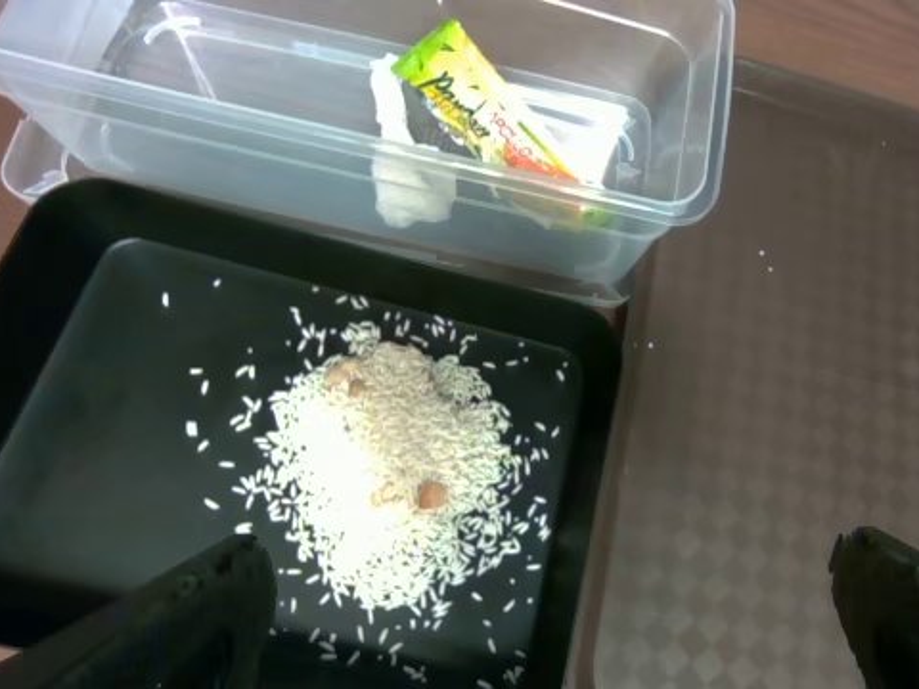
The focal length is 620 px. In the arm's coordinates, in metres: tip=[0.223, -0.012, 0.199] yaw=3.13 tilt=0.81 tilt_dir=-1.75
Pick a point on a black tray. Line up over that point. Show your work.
Black tray: pixel (66, 389)
Where the gripper would land: (463, 564)
Gap right in the picture ≈ -0.186 m
Gap up in the picture ≈ 0.072 m
Picture right, in the arm's axes = (cos(yaw), sin(yaw)) = (cos(3.13), sin(3.13)) = (-1.000, 0.012)
Picture up, in the arm's axes = (-sin(yaw), cos(yaw)) = (-0.012, -1.000)
Move = gap right × picture right + gap up × picture up = -0.186 × (-1.000, 0.012) + 0.072 × (-0.012, -1.000) = (0.185, -0.074) m
New position = tip + move = (0.223, -0.012) + (0.185, -0.074) = (0.408, -0.086) m
Distance to move = √(0.185² + (-0.074)²) = 0.199 m
Already lined up (within 0.02 m)? 0.199 ≥ 0.02, so no
